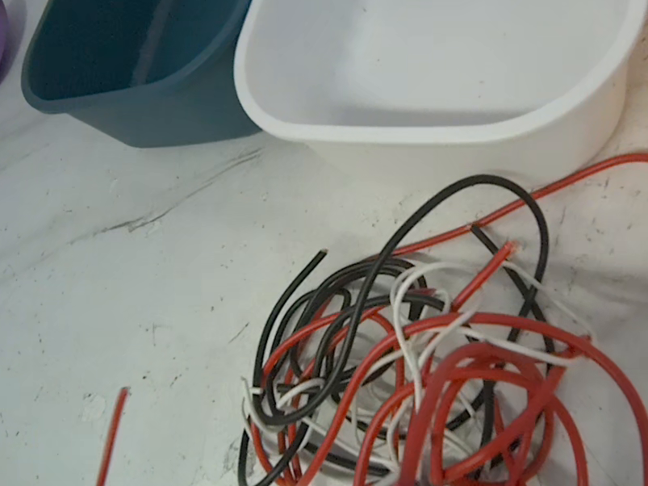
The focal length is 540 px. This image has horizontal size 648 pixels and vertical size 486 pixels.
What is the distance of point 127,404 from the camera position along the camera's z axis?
0.293 meters

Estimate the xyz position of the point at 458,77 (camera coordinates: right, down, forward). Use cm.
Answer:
(6.6, -7.4, 25.0)

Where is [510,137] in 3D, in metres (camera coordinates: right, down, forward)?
(0.057, -0.030, 0.157)

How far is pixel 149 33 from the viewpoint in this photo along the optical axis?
1.274 ft

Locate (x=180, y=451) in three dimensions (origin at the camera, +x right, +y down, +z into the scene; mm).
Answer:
(-63, 88, 266)

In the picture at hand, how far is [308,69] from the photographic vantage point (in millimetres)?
261

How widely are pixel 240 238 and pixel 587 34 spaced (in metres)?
0.191

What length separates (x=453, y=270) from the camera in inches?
8.77

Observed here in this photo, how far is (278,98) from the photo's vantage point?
237 millimetres

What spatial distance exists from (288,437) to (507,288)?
0.100 m

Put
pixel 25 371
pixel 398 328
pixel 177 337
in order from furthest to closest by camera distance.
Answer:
pixel 25 371
pixel 177 337
pixel 398 328

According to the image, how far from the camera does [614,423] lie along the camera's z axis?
17.5 cm

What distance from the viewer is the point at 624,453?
6.74 inches

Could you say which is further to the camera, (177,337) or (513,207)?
(177,337)

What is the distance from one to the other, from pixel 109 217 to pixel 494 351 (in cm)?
26.4

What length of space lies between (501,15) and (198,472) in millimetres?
241

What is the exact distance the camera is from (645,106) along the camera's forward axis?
0.201 meters

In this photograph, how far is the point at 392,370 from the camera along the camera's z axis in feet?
0.699

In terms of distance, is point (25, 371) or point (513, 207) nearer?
point (513, 207)

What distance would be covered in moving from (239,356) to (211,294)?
38 millimetres

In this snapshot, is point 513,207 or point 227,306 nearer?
point 513,207

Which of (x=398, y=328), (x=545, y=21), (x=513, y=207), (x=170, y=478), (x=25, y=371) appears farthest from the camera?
(x=25, y=371)

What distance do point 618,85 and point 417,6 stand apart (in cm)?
14.0
